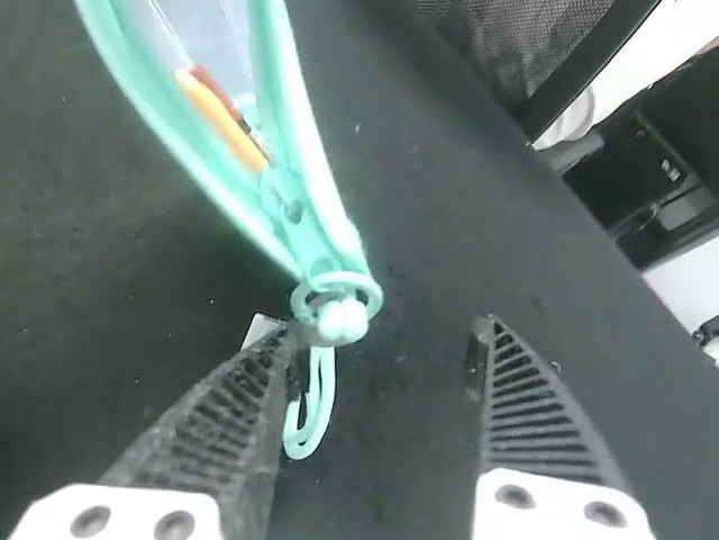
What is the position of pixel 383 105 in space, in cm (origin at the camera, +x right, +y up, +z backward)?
(2.4, 12.4, -40.2)

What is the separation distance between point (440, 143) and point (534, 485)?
36.0 cm

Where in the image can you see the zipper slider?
(294, 207)

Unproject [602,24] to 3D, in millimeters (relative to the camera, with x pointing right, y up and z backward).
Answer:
(256, 244, -525)

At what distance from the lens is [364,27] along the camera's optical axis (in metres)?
0.44

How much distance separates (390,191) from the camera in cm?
35.9

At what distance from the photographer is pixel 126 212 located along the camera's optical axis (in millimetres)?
266

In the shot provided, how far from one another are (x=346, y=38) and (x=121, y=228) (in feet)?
0.85

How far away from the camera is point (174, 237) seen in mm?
270

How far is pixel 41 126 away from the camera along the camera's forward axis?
0.27m

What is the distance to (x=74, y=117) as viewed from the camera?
27.9 centimetres

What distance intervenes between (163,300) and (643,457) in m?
0.32

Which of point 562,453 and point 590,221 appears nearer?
point 562,453

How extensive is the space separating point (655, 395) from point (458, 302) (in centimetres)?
17.3

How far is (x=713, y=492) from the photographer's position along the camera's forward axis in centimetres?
35.4

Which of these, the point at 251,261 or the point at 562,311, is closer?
the point at 251,261

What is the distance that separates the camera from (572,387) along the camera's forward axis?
344mm
